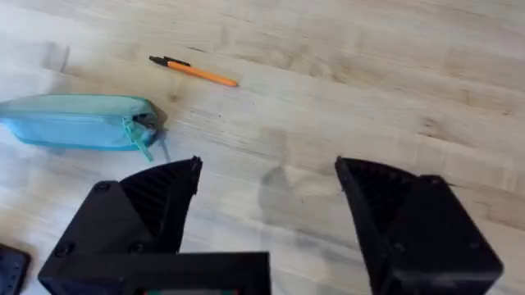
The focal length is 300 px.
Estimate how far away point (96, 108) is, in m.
0.401
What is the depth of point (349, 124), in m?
0.433
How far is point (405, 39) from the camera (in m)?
0.438
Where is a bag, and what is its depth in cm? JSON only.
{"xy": [78, 122], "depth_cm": 38.3}
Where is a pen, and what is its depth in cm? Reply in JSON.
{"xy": [193, 70], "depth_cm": 46.2}
